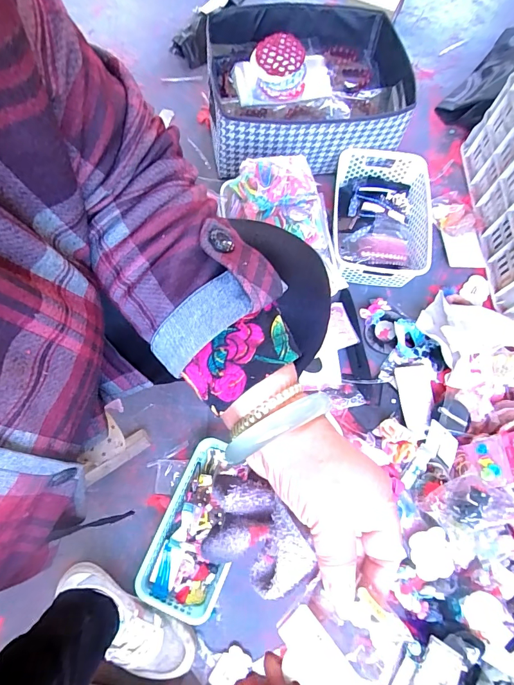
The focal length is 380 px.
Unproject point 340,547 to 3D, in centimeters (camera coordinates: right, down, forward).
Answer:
(4.6, 11.1, 20.6)

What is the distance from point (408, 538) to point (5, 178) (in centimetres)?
71.7

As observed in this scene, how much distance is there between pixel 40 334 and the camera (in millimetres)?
199

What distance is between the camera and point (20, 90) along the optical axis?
151 millimetres

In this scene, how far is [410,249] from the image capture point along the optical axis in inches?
31.40

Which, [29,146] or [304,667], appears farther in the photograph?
[304,667]

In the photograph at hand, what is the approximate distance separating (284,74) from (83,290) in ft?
2.482

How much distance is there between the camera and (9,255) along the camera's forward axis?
0.604 feet

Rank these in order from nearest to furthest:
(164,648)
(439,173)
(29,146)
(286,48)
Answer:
(29,146) → (164,648) → (286,48) → (439,173)

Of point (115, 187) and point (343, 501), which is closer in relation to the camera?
point (343, 501)

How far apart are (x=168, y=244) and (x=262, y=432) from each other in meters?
0.130

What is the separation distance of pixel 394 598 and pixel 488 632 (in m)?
0.152

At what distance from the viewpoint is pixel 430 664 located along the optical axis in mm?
602

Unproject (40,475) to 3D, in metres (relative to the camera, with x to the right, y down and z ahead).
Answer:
(-0.125, 0.076, 0.218)

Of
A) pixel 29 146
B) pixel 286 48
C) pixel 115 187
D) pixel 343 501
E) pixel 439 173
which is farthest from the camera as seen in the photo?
pixel 439 173

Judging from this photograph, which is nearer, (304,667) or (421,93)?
(304,667)

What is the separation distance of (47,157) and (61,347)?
9.8 centimetres

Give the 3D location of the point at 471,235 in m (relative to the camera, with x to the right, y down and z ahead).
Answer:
(0.484, -0.242, 0.853)

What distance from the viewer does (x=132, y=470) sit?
0.696 metres

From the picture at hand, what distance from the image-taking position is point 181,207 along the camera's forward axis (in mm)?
247

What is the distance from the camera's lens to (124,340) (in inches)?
13.85

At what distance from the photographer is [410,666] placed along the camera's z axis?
610 mm

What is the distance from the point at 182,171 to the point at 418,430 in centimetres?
64.5
